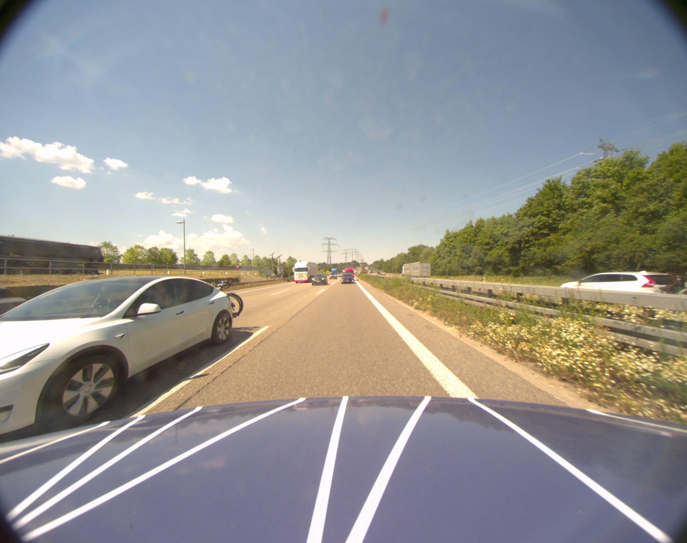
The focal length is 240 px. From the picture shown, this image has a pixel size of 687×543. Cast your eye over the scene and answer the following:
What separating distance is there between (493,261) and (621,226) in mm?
19349

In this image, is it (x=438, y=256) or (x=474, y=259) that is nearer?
(x=474, y=259)

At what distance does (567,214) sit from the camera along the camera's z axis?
121 feet

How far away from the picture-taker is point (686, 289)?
860 cm

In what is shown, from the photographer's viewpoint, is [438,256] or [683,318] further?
[438,256]

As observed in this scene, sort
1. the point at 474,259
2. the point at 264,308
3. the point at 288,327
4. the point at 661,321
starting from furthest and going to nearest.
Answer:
the point at 474,259 > the point at 264,308 > the point at 288,327 > the point at 661,321

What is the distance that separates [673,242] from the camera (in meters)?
19.7

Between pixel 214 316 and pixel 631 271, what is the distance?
3467 cm

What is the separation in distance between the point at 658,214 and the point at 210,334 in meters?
38.2

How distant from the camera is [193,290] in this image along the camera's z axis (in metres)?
5.00

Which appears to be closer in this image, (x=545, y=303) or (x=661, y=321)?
(x=661, y=321)

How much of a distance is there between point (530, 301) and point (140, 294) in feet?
25.2

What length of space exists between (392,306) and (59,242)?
97.0 feet

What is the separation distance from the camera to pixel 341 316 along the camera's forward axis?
942cm

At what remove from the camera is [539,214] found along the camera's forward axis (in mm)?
35530

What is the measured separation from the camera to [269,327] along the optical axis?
25.8 feet

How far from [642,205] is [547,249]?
945 cm

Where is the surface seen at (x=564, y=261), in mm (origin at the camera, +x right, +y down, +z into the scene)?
(27284, -1219, 29755)

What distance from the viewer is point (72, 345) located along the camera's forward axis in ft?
9.08

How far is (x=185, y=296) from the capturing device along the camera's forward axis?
4752mm

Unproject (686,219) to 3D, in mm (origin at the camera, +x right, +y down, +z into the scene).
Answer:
(26243, -3927, 18426)

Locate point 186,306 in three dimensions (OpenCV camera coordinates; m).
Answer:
(-2.94, 0.65, 4.58)

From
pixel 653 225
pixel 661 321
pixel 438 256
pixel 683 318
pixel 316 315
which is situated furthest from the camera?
pixel 438 256
